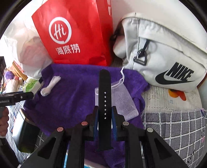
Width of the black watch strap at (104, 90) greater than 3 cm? nope
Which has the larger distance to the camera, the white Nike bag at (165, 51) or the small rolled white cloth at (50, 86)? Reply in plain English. Given the white Nike bag at (165, 51) and the small rolled white cloth at (50, 86), the farther one from the lens is the small rolled white cloth.
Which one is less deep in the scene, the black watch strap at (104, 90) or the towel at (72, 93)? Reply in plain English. Of the black watch strap at (104, 90) and the towel at (72, 93), nearest the camera position is the black watch strap.
